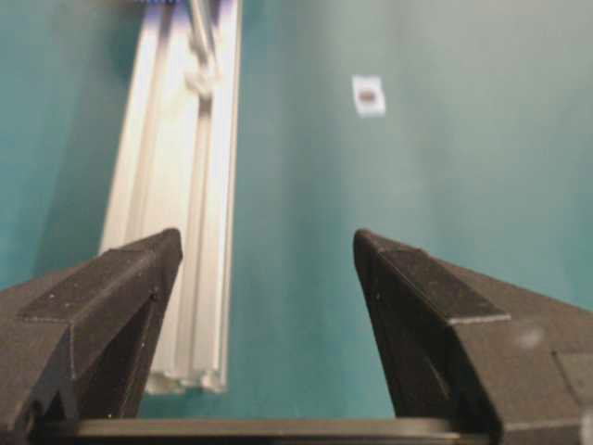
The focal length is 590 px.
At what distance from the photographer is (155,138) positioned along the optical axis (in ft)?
1.112

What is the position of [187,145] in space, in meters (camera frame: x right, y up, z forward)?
(-0.056, 0.042, 0.335)

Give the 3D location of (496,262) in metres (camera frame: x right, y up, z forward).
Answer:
(0.112, -0.024, 0.314)

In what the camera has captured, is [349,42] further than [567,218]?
Yes

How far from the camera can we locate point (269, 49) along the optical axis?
419mm

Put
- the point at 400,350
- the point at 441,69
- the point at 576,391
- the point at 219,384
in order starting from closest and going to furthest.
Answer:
the point at 576,391, the point at 400,350, the point at 219,384, the point at 441,69

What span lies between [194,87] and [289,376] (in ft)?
0.586

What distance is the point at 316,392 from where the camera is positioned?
0.279 metres

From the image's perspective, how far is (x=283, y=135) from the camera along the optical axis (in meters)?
0.371

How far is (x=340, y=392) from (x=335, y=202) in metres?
0.111

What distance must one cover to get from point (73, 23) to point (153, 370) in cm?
30.0

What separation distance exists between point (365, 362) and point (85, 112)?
245mm

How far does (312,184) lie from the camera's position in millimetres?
348

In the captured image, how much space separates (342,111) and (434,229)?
0.103m

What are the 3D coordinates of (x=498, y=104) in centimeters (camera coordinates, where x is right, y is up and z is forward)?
(13.8, 7.4, 37.9)

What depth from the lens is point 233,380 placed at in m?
0.284

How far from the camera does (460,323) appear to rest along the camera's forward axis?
0.100 m

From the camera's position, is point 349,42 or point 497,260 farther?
point 349,42

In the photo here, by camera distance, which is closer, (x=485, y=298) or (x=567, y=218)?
(x=485, y=298)

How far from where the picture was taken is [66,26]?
445mm

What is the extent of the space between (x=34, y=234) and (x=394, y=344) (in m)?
0.262

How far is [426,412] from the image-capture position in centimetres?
11.9

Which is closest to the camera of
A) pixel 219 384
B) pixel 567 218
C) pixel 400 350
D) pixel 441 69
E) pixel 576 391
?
pixel 576 391
